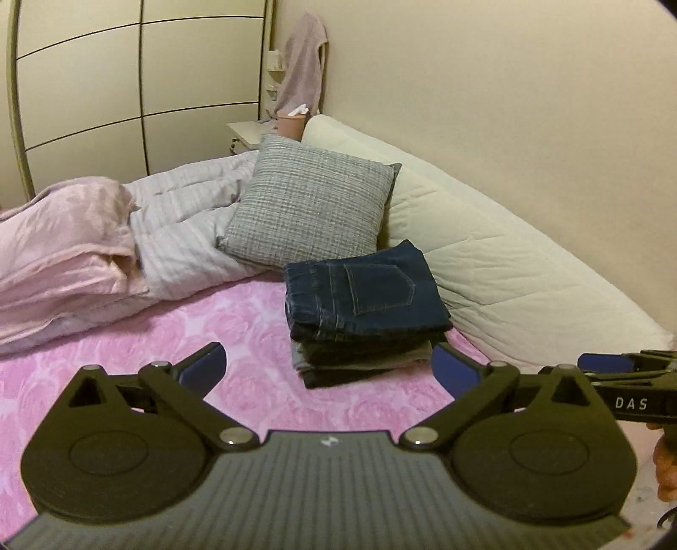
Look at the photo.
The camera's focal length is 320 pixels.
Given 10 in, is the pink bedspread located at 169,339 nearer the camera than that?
nope
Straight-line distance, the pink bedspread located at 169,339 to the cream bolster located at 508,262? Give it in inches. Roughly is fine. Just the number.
31
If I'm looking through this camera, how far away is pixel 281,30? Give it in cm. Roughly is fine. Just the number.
151
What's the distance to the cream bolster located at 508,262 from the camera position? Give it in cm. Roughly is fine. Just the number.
61
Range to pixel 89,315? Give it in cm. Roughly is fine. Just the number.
58
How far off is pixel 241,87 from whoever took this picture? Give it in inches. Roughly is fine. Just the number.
70
